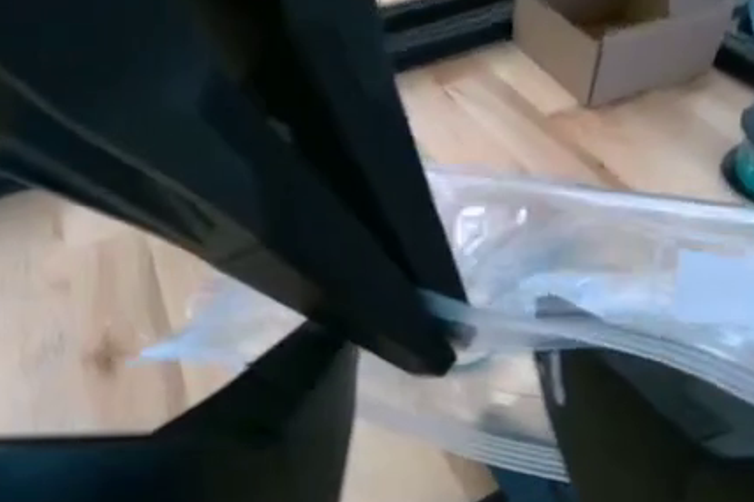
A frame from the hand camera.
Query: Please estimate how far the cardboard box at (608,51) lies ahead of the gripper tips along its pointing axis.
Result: I'd say 28.4 cm.
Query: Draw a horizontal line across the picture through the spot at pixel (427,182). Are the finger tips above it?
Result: No.
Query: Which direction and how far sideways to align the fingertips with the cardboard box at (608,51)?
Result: Approximately 11.7 cm right.
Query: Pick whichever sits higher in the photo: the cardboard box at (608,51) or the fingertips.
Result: The cardboard box at (608,51) is higher in the photo.
